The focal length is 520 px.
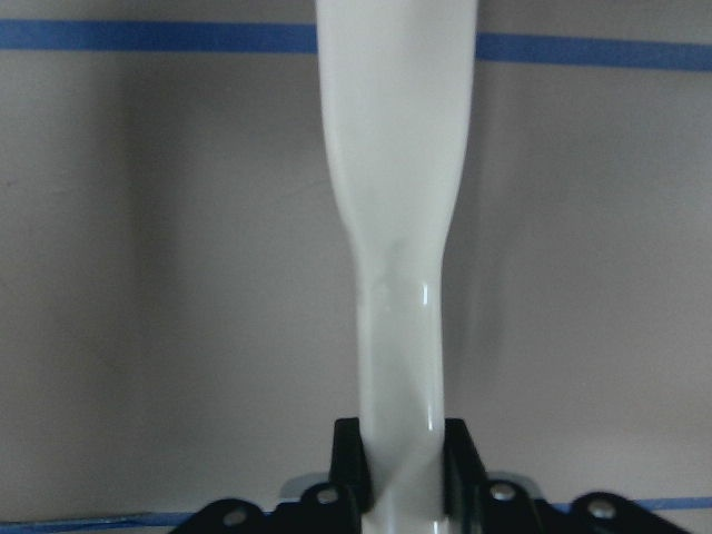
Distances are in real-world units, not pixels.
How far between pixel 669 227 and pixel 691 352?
2.86 inches

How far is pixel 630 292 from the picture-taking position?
0.789ft

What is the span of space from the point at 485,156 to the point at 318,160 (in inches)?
2.66

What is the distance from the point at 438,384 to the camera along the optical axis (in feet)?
0.473

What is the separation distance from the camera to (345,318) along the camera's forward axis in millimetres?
234

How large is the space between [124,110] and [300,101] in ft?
0.215

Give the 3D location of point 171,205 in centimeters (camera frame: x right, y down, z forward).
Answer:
(-7.5, -2.6, 20.7)

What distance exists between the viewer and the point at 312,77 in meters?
0.192

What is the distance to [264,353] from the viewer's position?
23.9cm

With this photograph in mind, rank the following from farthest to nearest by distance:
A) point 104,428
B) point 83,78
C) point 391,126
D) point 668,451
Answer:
1. point 668,451
2. point 104,428
3. point 83,78
4. point 391,126

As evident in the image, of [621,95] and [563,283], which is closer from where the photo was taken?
[621,95]

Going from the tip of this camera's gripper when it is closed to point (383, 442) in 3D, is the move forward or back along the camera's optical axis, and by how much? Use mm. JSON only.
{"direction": "back", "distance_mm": 20}

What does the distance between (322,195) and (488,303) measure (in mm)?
92

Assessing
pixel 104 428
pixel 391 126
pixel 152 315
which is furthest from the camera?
pixel 104 428

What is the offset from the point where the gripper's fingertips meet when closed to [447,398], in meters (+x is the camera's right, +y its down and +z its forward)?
(0.032, 0.007, 0.097)

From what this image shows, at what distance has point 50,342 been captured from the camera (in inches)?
8.98

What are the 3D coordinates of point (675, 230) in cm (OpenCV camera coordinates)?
(14.1, -1.7, 23.0)

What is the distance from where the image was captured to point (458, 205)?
8.53 inches

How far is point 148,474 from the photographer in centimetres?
26.3

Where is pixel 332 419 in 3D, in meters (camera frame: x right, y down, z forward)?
(-0.013, 0.075, 0.257)

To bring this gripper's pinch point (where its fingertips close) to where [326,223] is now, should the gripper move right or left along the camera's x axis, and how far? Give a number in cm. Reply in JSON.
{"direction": "left", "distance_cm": 2.6}

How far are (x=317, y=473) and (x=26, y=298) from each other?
0.161 meters

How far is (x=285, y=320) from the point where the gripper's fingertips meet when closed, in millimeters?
92

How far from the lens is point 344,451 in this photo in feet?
0.448

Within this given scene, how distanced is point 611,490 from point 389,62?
0.902 ft

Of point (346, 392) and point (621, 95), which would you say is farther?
point (346, 392)
